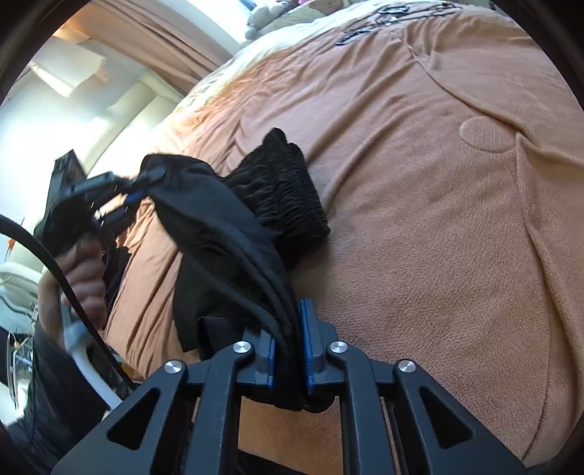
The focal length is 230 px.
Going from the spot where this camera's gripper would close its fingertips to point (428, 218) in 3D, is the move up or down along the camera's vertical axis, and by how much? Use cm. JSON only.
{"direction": "up", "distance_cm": 5.9}

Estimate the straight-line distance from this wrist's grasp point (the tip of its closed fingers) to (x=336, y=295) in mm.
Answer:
40

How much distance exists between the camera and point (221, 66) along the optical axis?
0.964 m

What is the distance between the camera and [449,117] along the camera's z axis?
0.476 ft

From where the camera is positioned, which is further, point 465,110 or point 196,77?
point 196,77

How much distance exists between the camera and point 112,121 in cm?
93.1

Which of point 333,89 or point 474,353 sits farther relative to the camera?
point 333,89

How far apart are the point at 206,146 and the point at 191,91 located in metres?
0.767

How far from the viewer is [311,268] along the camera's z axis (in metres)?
0.177

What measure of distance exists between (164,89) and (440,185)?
5.550 feet

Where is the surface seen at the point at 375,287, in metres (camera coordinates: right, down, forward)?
(0.054, 0.022, 0.139)

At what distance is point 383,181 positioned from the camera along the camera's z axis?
6.56 inches

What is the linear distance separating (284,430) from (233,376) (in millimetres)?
109

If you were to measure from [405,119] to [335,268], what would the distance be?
0.517ft

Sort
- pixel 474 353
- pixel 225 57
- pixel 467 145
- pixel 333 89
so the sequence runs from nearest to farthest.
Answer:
pixel 474 353
pixel 467 145
pixel 333 89
pixel 225 57

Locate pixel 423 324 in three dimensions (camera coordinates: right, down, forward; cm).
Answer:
(7.5, 4.0, 11.0)

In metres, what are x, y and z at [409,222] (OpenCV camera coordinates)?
(0.081, -0.020, 0.142)

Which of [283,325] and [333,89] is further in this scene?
[333,89]

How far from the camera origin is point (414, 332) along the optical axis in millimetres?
111

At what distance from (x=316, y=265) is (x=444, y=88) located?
22.4 centimetres

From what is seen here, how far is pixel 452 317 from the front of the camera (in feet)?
0.332

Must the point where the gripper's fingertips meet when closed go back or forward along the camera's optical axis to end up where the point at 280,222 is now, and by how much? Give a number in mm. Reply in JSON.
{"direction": "forward", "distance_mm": 32}

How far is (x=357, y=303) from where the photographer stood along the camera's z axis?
5.56 inches

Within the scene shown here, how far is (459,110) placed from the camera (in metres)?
0.138

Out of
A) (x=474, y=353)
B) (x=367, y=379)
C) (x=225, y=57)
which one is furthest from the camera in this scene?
(x=225, y=57)

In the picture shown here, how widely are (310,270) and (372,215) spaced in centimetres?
6.2

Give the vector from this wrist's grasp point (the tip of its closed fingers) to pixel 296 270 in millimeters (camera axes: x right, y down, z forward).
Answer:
(5, -22, 55)
